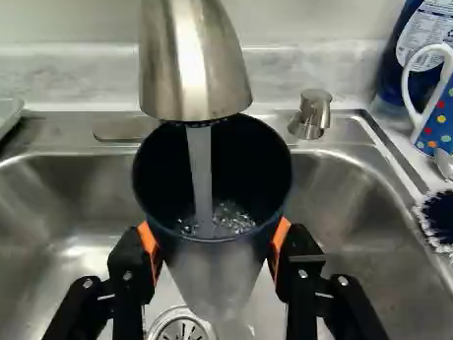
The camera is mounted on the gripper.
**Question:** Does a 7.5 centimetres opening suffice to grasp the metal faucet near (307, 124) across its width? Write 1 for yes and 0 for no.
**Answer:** 1

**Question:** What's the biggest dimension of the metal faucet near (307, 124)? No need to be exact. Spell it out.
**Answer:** Seven centimetres

